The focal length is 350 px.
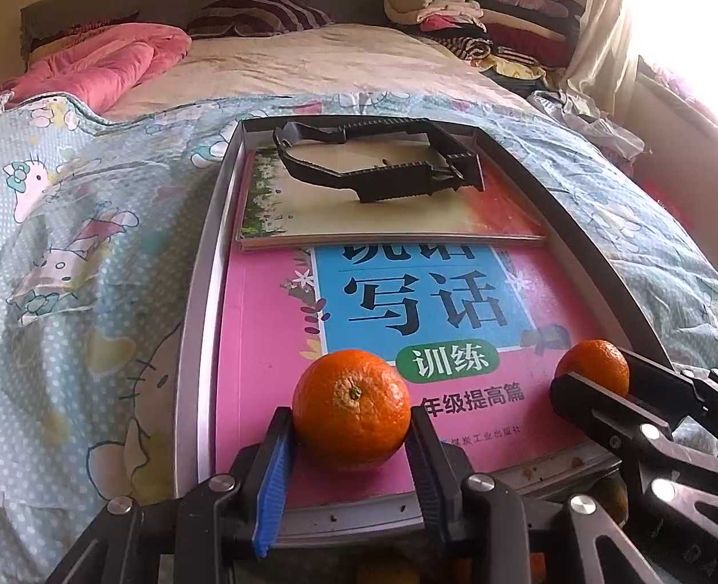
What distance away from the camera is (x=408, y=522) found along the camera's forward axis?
10.8cm

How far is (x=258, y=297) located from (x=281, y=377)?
0.049 meters

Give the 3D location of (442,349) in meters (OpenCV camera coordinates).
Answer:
(0.039, 0.027, 0.160)

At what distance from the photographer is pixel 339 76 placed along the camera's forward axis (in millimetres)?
532

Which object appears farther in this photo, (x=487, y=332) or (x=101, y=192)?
(x=101, y=192)

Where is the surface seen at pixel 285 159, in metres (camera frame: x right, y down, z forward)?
(-0.045, -0.083, 0.205)

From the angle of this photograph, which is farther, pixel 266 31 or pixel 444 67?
pixel 266 31

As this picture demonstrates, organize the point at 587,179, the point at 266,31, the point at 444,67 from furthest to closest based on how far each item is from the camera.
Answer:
the point at 266,31 > the point at 444,67 > the point at 587,179

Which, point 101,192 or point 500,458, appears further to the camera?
point 101,192

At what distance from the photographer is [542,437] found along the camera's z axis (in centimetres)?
13.3

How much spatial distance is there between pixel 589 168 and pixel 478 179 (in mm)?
274

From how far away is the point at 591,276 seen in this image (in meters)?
0.191

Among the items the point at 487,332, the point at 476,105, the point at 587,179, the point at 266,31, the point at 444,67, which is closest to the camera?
the point at 487,332

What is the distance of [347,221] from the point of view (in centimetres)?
20.9

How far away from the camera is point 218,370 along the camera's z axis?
0.142m

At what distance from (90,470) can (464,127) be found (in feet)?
1.266

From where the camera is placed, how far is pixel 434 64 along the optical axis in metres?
0.705

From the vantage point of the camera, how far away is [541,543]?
57 mm

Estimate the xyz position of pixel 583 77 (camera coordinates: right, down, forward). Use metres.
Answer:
(1.072, -1.068, 1.194)

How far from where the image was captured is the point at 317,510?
109 millimetres

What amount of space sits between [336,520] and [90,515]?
0.102 metres

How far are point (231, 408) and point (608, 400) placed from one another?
0.148 meters

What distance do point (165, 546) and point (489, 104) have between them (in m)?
0.593
